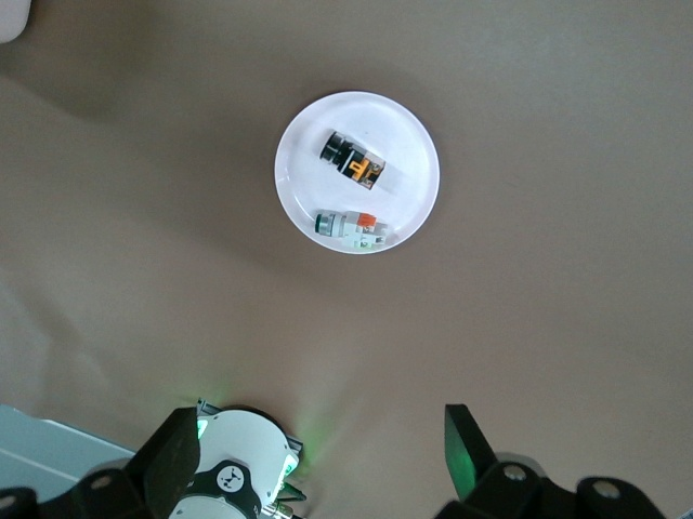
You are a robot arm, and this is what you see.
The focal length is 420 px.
Prompt: How far away from the viewer does the surface at (231, 137) sit?
Response: 48.3 centimetres

Prompt: Which one's nearer, the surface at (575, 52) or the surface at (389, 229)?
Response: the surface at (575, 52)

Prompt: Is the surface at (102, 26) less than 100 centimetres from the camera? Answer yes or no.
Response: yes

Prompt: Is the distance from the camera to the surface at (627, 102) greater than the distance to the surface at (662, 422)? Answer yes or no.
Response: no

Prompt: Say the depth of the surface at (578, 358).
Response: 55.2 centimetres

